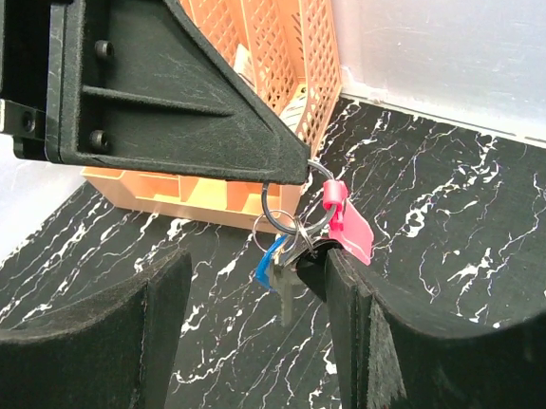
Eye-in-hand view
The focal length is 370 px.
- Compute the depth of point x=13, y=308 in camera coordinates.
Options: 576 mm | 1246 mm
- 576 mm
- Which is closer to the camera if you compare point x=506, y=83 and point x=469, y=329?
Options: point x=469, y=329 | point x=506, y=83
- point x=469, y=329
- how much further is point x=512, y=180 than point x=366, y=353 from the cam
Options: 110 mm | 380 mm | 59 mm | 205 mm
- 380 mm
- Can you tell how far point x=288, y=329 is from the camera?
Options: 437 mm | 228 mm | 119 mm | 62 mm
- 437 mm
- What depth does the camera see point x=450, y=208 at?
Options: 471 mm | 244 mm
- 471 mm
